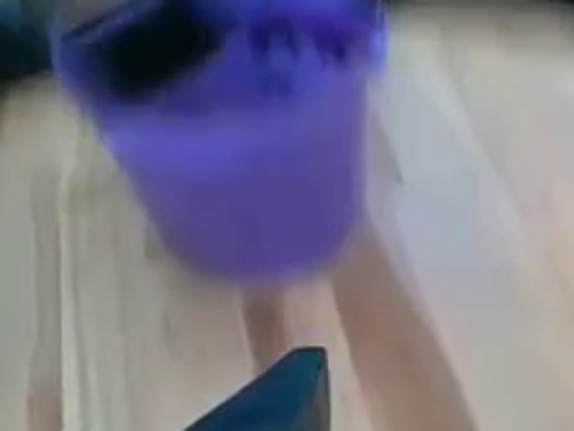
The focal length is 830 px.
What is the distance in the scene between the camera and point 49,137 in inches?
21.18

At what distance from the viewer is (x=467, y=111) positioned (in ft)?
1.634

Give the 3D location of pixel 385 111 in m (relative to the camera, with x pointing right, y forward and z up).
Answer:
(0.062, 0.509, 0.064)

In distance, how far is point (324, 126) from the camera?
36.5 cm

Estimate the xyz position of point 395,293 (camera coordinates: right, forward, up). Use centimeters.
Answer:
(5.5, 41.1, -3.9)

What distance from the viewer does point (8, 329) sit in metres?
0.433

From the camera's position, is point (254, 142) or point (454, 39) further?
point (454, 39)

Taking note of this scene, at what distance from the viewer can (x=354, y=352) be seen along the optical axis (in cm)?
39.0

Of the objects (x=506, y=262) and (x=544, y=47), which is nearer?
(x=506, y=262)

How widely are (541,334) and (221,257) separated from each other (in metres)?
0.160

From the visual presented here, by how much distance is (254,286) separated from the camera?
428 mm

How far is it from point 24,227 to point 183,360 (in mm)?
139

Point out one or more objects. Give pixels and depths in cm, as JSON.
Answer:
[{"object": "purple cup", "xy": [231, 137], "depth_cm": 34.7}]

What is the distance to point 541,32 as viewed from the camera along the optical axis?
1.784ft

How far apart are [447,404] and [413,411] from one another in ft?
0.050

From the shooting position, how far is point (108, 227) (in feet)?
1.554

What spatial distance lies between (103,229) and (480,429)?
234mm

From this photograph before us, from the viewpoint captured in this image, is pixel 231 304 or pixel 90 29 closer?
pixel 90 29
